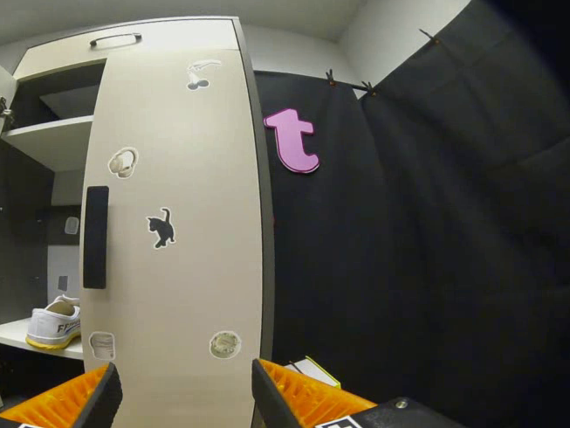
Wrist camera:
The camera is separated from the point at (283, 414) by 91 mm.
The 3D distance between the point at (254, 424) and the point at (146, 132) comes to 534 mm.
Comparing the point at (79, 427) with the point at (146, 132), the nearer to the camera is the point at (79, 427).
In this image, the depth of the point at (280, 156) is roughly 924 mm.
